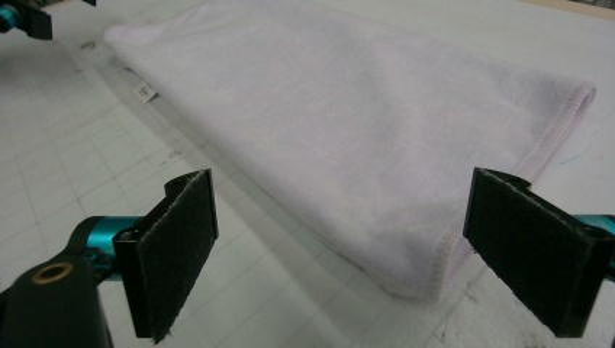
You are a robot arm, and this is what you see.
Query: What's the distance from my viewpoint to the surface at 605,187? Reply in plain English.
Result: Roughly 16.7 cm from the viewpoint.
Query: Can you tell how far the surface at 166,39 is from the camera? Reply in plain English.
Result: Around 30.1 cm.
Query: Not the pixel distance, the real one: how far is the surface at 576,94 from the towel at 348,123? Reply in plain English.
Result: About 13.4 cm apart.
